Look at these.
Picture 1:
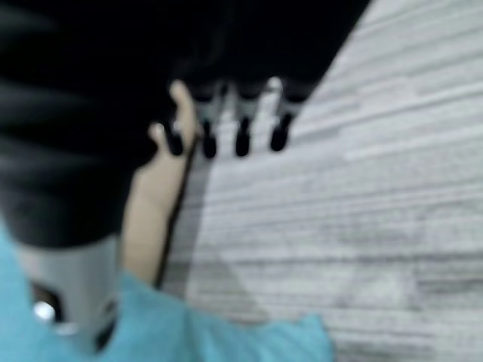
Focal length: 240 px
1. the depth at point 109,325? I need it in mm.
94
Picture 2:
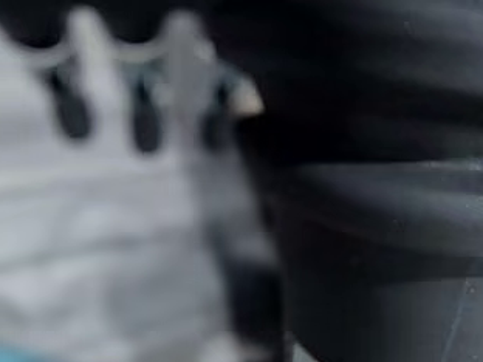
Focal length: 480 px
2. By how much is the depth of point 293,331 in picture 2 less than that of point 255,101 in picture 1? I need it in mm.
24
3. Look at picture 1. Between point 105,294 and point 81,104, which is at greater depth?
point 105,294
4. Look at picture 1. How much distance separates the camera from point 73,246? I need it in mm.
63
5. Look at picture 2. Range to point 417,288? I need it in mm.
75
